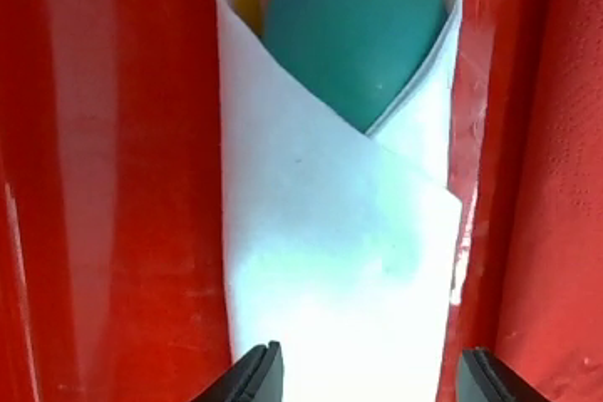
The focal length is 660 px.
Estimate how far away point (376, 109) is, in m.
0.149
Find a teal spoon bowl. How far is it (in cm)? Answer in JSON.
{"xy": [357, 12], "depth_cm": 14.3}
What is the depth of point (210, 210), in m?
0.179
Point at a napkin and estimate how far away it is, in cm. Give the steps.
Location: (339, 216)
Edges: (222, 229), (458, 221)
Span in pixels = sqrt((458 - 222)^2 + (229 - 221)^2) = 236 px
Real span ≈ 6.1 cm
Distance = focal length * real span / span in pixels = 660 * 6.1 / 236 = 17.1 cm
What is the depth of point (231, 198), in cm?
16.3
